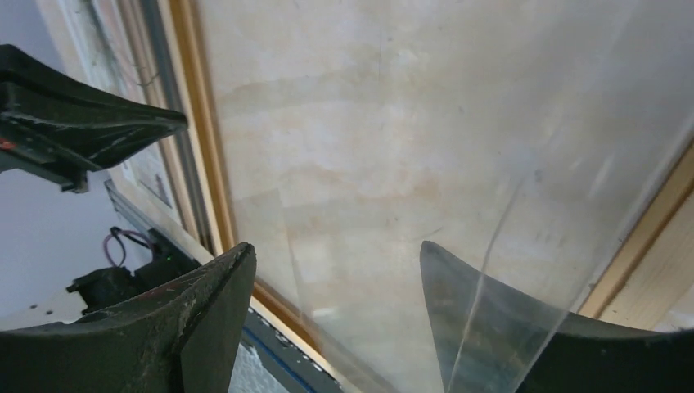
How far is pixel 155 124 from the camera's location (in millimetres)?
290

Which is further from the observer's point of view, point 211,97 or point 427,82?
point 211,97

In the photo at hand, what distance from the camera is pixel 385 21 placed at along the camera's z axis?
0.544 feet

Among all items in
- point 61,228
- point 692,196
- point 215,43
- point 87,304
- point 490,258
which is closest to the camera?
point 692,196

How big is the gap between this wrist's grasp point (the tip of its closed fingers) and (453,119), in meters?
0.080

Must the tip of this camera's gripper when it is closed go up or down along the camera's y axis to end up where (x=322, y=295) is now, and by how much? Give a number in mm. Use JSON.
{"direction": "down", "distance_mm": 67}

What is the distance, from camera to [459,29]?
0.477 ft

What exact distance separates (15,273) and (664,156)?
3.143ft

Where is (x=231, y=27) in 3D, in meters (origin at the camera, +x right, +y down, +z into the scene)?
(-0.081, -0.119, 0.244)

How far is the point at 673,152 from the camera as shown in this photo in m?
0.117

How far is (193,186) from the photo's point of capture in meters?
0.408

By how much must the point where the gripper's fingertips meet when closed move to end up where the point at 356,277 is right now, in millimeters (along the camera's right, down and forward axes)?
(11, 40, 124)

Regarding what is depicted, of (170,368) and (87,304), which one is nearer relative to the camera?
(170,368)

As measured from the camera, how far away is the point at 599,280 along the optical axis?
0.152 metres

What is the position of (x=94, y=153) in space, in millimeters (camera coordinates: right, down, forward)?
(-204, -37, 282)

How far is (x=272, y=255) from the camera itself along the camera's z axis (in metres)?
0.355

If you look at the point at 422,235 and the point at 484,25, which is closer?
the point at 484,25

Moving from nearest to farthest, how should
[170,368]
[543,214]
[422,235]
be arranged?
[170,368] → [543,214] → [422,235]

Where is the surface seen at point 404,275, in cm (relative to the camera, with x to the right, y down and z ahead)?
(3.8, 5.1, 23.5)

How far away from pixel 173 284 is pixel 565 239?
0.154 m

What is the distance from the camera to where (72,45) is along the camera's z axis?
492 mm

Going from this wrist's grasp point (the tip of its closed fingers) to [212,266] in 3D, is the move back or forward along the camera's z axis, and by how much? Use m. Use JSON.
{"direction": "back", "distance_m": 0.039}

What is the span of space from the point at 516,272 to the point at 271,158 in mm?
191

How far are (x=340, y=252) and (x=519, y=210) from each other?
14.4 centimetres

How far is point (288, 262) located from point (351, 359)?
0.111 m

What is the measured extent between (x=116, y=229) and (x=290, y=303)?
406 mm

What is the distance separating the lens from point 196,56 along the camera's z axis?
11.34 inches
